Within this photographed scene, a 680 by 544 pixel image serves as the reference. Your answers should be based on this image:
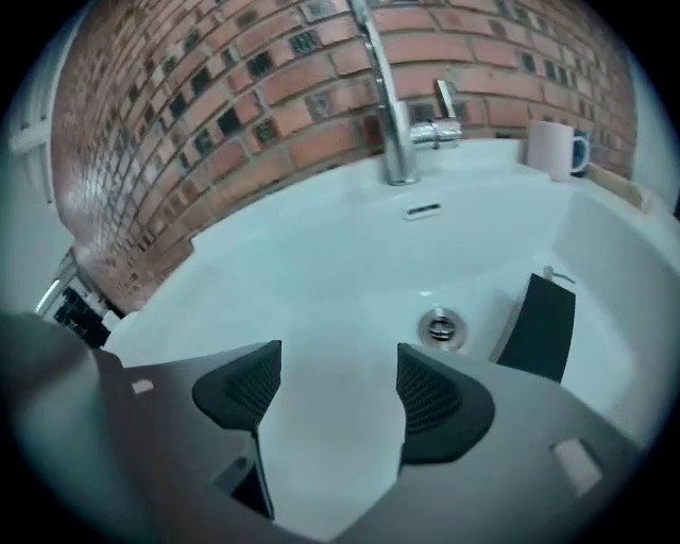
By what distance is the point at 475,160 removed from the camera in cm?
17.3

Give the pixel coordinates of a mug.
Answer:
(554, 149)

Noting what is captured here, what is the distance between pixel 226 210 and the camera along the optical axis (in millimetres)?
318

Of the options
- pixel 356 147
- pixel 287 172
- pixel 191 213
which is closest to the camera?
pixel 356 147

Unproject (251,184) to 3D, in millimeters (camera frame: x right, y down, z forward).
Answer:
(-173, -161, 280)

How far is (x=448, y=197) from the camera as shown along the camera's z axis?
17.6 centimetres

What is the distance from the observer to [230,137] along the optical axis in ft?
0.71

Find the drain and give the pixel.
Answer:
(440,326)

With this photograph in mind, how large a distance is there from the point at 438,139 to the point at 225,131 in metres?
0.35

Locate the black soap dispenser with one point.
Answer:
(540,328)

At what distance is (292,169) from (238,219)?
0.517 ft

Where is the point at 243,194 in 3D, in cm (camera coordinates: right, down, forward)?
(-19.7, -14.7, 29.4)

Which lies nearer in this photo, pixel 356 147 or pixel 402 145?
pixel 402 145

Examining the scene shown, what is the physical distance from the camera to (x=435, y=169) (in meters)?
0.18

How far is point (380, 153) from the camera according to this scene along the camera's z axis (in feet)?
0.77

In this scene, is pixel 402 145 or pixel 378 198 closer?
pixel 402 145

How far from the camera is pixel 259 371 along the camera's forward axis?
61 mm

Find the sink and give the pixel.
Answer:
[267, 265]

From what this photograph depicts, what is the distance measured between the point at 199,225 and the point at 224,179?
171mm

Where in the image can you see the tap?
[387,105]

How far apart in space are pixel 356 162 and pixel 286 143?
0.410 ft

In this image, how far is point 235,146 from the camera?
229 millimetres
